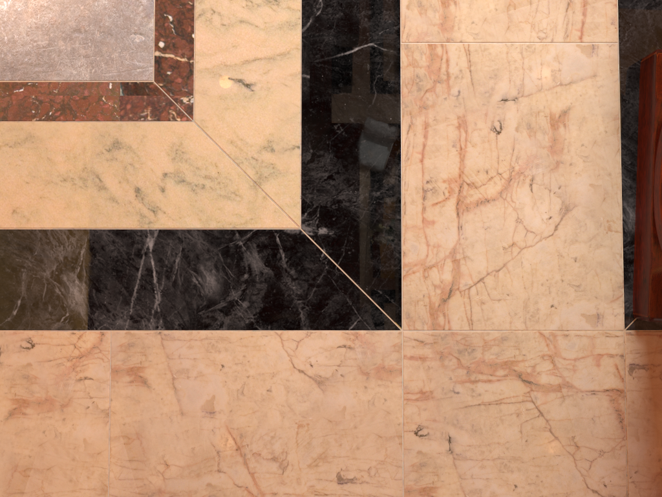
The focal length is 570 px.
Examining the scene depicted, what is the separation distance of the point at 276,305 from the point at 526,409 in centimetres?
61

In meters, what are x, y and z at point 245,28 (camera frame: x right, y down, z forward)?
(-0.20, -0.45, 1.32)

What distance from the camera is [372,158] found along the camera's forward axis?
1.31 meters

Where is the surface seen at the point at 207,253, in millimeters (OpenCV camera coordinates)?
(-279, 63, 1298)

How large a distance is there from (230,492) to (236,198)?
0.66 metres

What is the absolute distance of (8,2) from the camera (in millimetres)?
1321

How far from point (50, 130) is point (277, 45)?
1.81 ft

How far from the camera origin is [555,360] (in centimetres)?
129

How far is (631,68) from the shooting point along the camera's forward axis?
1.31 meters

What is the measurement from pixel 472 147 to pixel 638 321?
541 mm

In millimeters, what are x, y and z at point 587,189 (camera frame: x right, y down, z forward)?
(585, -81, 1304)

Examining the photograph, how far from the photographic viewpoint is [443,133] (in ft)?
4.29

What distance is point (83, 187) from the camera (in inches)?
51.3

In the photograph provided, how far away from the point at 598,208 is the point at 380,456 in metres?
0.75

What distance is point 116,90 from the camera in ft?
4.31

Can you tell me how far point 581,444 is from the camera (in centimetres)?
128

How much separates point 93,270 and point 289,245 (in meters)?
0.45

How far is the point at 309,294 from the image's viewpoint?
4.24 ft
